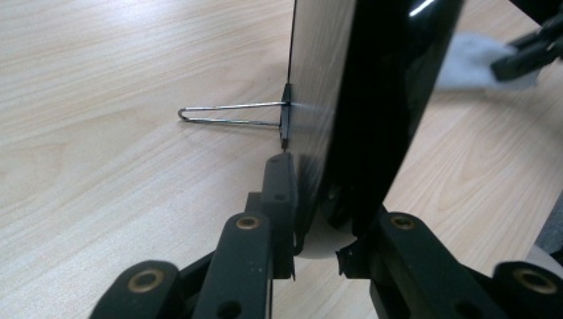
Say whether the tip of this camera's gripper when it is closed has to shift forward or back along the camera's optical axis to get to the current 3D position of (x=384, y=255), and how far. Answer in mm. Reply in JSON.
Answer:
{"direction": "back", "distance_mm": 44}

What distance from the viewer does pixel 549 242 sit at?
23.5 cm

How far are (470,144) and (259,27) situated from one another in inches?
8.66

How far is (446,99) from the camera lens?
0.927 feet

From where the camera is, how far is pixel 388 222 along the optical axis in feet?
0.239

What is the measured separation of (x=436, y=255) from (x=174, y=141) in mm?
168

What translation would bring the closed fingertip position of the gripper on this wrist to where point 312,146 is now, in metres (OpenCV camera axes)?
(-0.002, -0.010, -0.045)

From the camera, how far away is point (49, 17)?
20.6 centimetres

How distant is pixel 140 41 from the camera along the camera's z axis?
21.8 cm

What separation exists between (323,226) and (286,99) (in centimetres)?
15.3

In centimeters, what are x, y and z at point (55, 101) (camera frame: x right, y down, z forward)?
(-14.3, -3.7, 18.1)

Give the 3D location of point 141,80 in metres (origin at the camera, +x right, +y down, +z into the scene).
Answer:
(-0.100, -0.056, 0.203)

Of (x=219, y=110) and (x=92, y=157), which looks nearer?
(x=92, y=157)

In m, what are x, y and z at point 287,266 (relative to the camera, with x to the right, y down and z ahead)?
(0.002, 0.028, 0.077)

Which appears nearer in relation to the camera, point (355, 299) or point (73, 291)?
point (73, 291)

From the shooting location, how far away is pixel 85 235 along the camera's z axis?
153mm

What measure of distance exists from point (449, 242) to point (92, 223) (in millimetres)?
234

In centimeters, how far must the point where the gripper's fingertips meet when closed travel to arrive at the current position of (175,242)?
9.4

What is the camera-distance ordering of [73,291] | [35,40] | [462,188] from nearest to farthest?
[73,291] → [35,40] → [462,188]

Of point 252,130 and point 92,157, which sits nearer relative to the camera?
point 92,157

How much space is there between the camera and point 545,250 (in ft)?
0.755

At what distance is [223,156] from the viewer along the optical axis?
0.194 m

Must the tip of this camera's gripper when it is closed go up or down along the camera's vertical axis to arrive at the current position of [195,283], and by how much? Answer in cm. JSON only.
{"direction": "down", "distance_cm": 2.2}

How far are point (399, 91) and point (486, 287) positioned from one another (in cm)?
4.8

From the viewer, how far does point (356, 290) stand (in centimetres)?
17.7

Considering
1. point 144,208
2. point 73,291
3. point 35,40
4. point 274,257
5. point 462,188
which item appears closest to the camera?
point 274,257

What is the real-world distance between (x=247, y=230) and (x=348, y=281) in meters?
0.133
